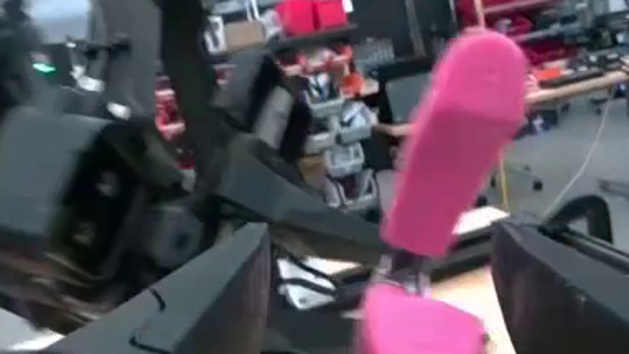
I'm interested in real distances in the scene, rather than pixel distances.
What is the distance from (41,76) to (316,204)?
0.13 meters

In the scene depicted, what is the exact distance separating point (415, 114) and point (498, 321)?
1856 mm

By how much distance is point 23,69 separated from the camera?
218 millimetres

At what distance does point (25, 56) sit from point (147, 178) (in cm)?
7.7

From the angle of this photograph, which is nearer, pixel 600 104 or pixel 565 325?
pixel 565 325

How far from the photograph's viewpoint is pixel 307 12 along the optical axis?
229.2 centimetres

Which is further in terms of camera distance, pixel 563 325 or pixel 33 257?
pixel 33 257

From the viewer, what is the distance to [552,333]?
0.08 meters

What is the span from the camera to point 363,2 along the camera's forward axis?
14.308ft

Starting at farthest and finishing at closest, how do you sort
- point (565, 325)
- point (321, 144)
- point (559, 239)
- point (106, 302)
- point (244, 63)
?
point (321, 144)
point (559, 239)
point (244, 63)
point (106, 302)
point (565, 325)

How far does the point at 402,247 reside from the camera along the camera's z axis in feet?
0.49

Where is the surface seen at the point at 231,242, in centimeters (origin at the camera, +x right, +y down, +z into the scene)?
(-1.5, 1.1, 9.5)

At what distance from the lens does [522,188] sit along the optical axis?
10.602 feet

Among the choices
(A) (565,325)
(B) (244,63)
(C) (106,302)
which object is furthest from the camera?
(B) (244,63)

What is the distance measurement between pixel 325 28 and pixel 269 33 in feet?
0.80

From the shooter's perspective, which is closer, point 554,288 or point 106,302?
point 554,288

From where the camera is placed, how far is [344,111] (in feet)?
7.60

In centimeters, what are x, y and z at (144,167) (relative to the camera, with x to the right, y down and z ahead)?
(-6.4, -0.4, 20.2)

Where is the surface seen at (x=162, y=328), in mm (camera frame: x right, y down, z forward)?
(-18, 18, 65)

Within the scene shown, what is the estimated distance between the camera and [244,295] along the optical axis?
3.36 inches

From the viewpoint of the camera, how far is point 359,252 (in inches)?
7.30

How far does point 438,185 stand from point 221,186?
9.5cm

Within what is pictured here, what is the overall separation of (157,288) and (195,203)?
0.13 metres
